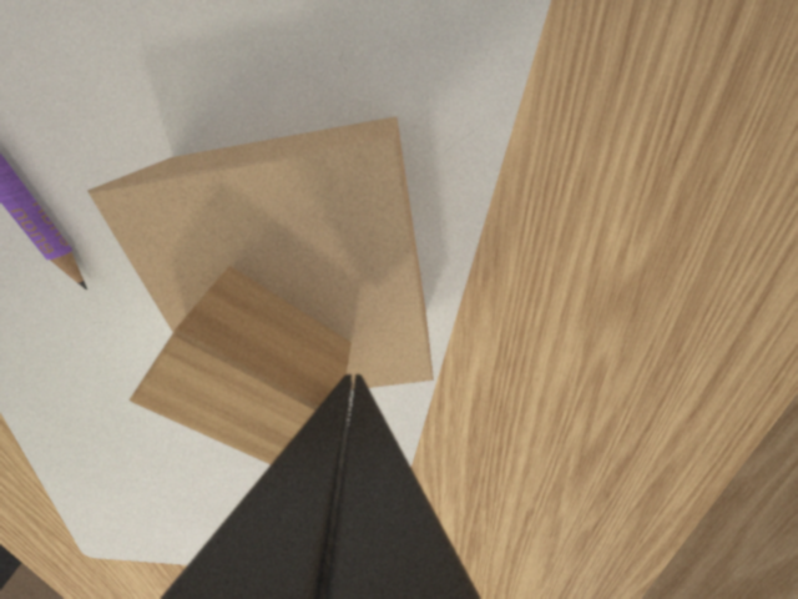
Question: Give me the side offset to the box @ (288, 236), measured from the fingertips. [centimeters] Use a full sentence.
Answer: The left-right offset of the box @ (288, 236) with respect to the end effector is 1.9 centimeters to the left.

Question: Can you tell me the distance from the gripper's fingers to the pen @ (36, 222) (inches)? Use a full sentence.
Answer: Distance from the claw tips to the pen @ (36, 222) is estimated at 5.7 inches.

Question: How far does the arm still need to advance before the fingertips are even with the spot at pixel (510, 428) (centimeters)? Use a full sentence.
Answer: Measured along the approach axis, the fingertips are short of the spot at pixel (510, 428) by 7.0 centimeters.

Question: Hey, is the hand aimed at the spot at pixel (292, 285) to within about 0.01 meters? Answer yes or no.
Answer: No.

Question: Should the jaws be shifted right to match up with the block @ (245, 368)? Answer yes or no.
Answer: No.

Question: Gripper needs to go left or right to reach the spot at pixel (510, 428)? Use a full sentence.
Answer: In this image, the spot at pixel (510, 428) sits on the gripper's right.

